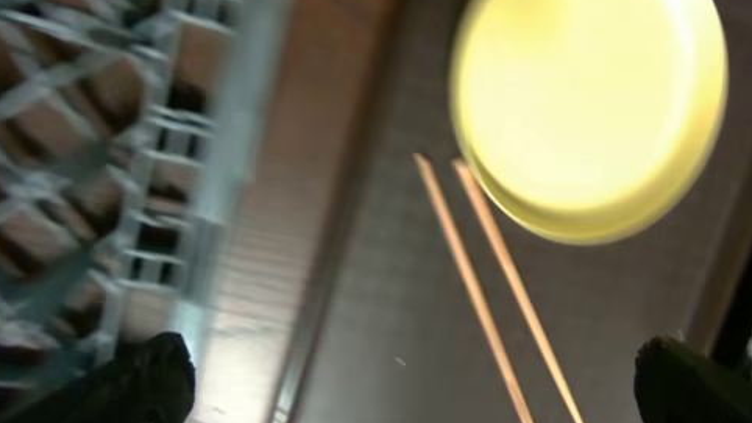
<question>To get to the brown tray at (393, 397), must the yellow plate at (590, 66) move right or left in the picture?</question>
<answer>Left.</answer>
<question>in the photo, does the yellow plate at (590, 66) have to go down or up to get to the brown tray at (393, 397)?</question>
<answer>Down.</answer>
